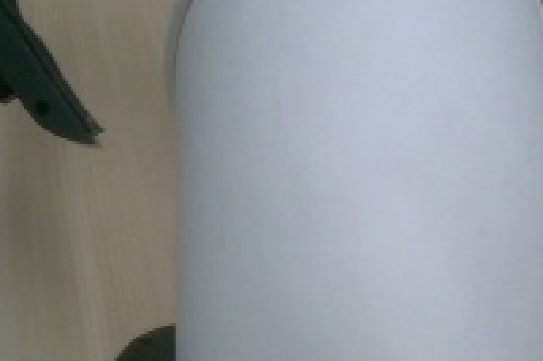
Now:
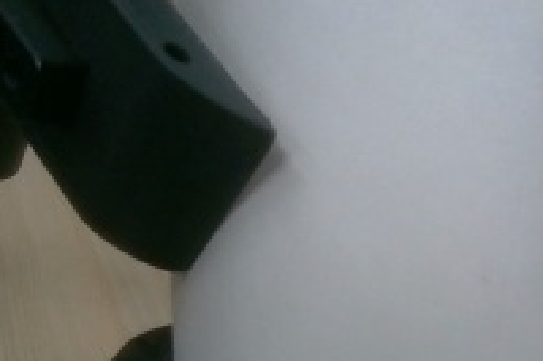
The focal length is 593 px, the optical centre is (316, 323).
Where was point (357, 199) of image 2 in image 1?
[339, 40]
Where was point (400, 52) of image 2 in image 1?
out of view
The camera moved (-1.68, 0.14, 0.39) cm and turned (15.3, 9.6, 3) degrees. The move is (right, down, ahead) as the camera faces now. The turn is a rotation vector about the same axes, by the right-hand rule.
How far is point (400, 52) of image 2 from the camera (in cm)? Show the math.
Match in image 1: out of view, so can't triangulate
Estimated depth ~ 6.2 cm
